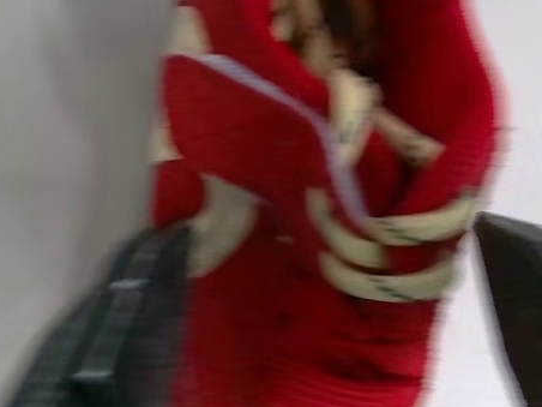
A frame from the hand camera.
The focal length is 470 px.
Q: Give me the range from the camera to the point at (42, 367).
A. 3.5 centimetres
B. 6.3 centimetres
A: B
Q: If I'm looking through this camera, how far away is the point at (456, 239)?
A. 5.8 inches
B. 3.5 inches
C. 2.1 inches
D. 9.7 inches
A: B
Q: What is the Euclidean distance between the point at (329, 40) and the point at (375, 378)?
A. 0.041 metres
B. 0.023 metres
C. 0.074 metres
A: C
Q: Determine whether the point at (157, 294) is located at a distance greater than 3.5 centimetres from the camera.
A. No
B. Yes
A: B
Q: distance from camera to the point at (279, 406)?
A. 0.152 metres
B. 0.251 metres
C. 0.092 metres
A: C
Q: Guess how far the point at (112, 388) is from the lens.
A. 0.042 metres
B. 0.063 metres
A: B
